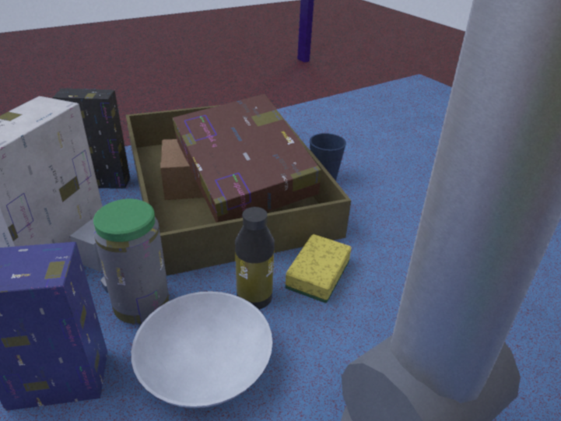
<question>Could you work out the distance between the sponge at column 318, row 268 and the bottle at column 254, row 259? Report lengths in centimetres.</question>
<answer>roughly 11.8 centimetres</answer>
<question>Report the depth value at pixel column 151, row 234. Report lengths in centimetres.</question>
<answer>Its depth is about 54.1 centimetres.</answer>
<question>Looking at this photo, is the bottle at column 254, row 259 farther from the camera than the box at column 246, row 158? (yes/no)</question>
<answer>No.</answer>
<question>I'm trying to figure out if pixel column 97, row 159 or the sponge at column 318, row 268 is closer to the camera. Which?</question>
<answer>The sponge at column 318, row 268, I think.</answer>
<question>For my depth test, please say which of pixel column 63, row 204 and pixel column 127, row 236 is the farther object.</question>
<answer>Probably pixel column 63, row 204.</answer>
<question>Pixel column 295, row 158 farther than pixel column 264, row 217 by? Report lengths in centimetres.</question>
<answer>Pixel column 295, row 158 is 17.1 centimetres farther back.</answer>
